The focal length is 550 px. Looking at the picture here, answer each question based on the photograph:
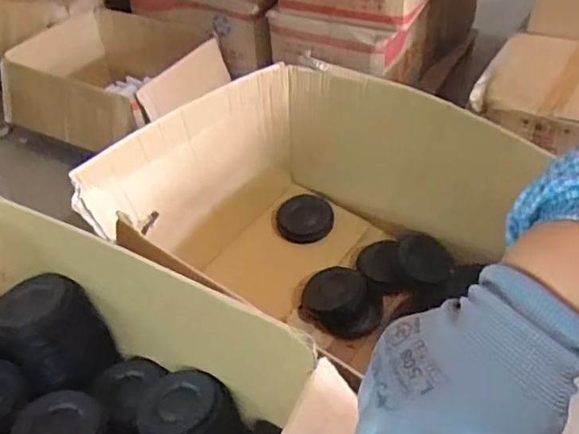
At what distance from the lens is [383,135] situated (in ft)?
3.744

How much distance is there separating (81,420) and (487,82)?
4.458 feet

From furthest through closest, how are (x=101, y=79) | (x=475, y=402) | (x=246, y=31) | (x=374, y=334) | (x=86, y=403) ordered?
(x=101, y=79) → (x=246, y=31) → (x=374, y=334) → (x=86, y=403) → (x=475, y=402)

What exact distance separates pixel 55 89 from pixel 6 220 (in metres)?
1.036

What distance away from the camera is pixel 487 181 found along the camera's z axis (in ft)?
4.278

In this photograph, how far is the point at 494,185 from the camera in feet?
4.315

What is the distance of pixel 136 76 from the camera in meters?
2.282

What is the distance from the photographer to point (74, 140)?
189.0cm

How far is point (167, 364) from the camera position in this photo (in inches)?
35.34

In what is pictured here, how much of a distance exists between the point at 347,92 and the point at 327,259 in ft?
1.320

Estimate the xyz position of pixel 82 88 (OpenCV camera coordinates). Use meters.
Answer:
(-0.626, -0.389, 1.694)

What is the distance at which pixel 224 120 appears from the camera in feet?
3.474

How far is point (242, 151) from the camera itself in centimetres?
114.6

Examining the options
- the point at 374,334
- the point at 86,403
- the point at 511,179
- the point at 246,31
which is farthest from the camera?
the point at 246,31

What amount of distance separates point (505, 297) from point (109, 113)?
5.501 ft

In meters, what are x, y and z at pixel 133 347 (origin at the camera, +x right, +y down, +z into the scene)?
(-0.261, 0.218, 0.933)

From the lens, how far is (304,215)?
1204 millimetres

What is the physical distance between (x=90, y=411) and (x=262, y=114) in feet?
1.971

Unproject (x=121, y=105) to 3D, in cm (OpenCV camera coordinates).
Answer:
(-51.1, -34.1, 170.2)

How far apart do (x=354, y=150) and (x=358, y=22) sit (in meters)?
0.748

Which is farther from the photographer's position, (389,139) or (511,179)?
(511,179)

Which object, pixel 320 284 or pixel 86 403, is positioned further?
pixel 320 284

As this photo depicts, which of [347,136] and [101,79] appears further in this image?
[101,79]
